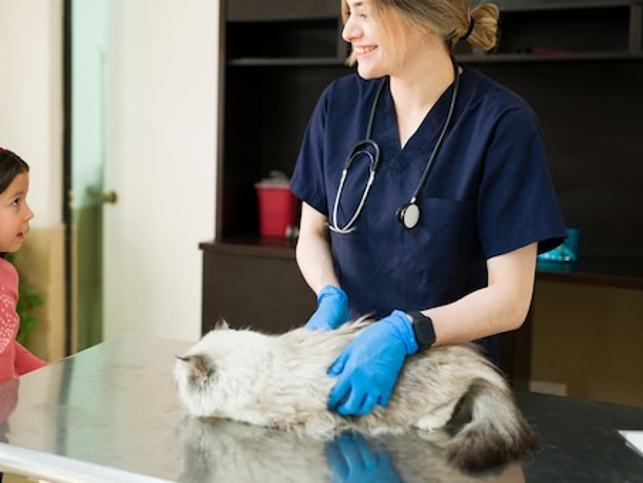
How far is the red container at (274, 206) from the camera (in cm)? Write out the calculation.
Edges: (276, 181), (276, 238)
True span ≈ 18.9 cm
Span in pixels = 238 − 181 = 57 px
Focal length ≈ 870 px
Distance = focal length × true span ÷ span in pixels = 870 × 18.9 ÷ 57 = 288.5 cm
